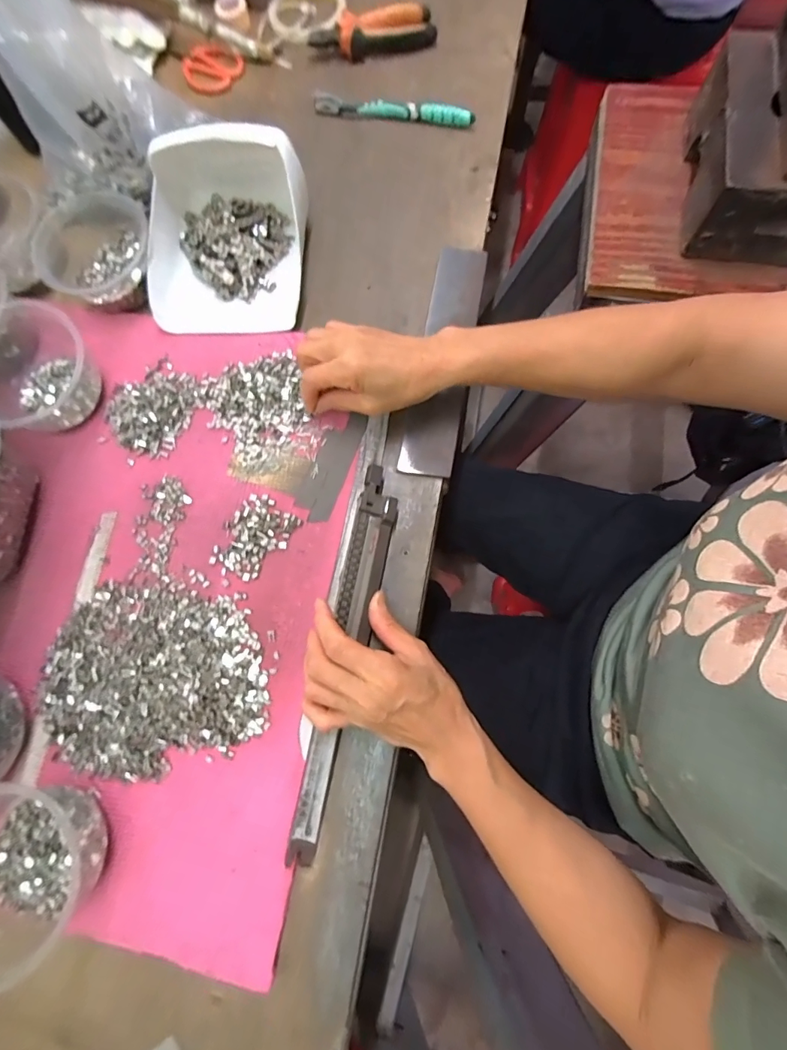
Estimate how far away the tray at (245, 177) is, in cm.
43.3
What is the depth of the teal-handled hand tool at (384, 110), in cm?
51.3
